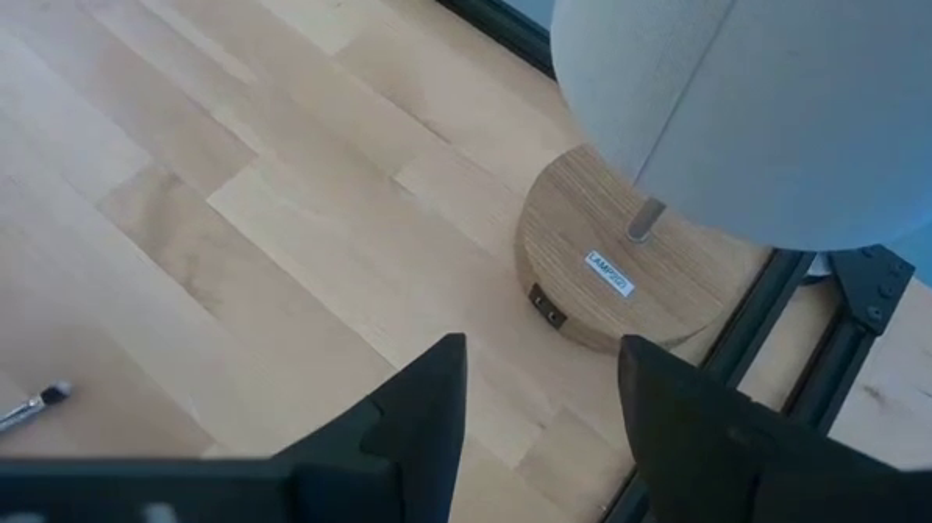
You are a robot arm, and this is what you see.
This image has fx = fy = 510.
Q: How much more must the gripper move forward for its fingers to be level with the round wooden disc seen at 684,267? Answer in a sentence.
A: To be level with the round wooden disc seen at 684,267, the gripper must still advance 19.3 cm.
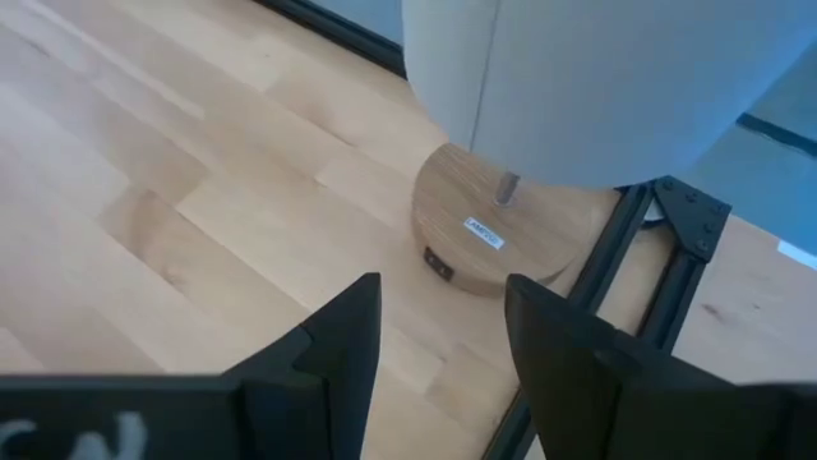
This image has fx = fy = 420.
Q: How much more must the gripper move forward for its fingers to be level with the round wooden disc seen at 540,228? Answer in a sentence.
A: To be level with the round wooden disc seen at 540,228, the gripper must still advance 20.1 cm.
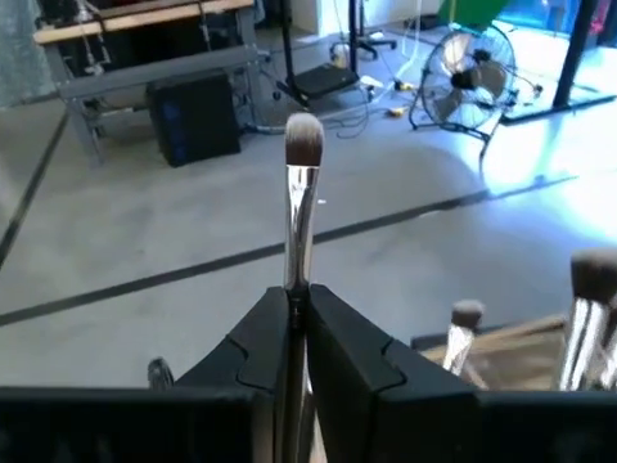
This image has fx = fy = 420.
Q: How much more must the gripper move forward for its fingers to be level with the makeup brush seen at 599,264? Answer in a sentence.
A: To be level with the makeup brush seen at 599,264, the gripper must still advance 6.1 cm.
